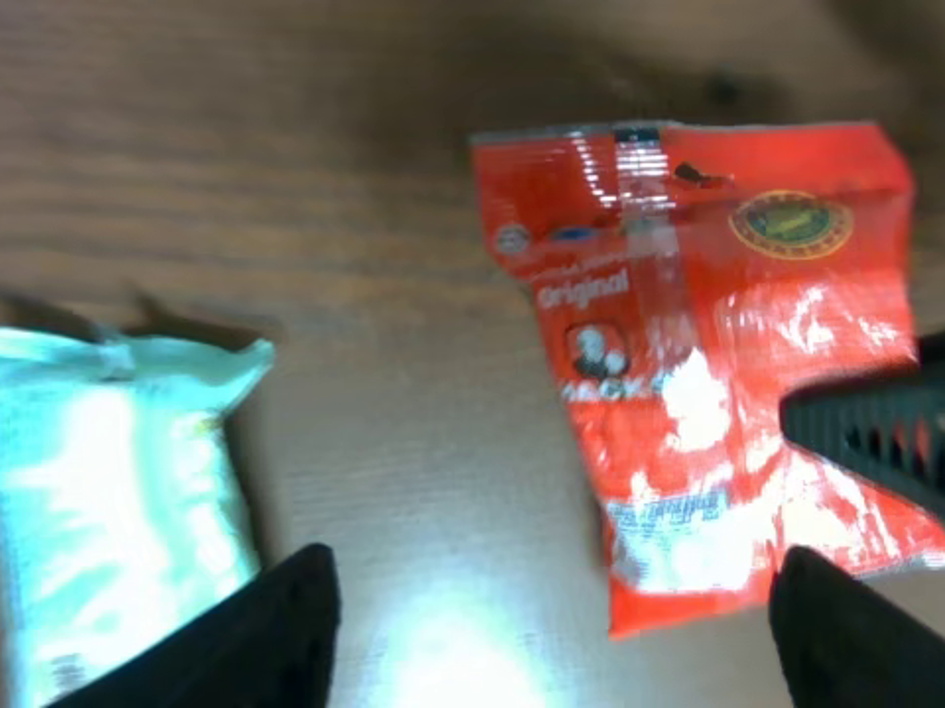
wrist cam says up or down from the gripper's centerline for the packet at pixel <735, 288>?
1. up
2. down
=> 1
Is the packet at pixel <735, 288> positioned to the left or right of the gripper in this frame?
1. left
2. right
=> 2
find the forward offset of the packet at pixel <735, 288> from the fingertips along the gripper's pointing direction
1. 0.079 m
2. 0.349 m
3. 0.733 m
4. 0.166 m
=> 1
